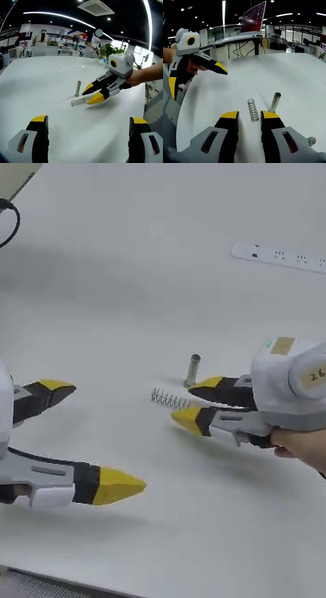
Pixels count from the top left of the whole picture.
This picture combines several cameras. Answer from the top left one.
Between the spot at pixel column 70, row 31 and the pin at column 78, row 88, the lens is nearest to the pin at column 78, row 88.
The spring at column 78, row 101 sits 22.0 centimetres from the camera.
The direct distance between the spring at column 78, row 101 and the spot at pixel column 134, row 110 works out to 22.5 centimetres.
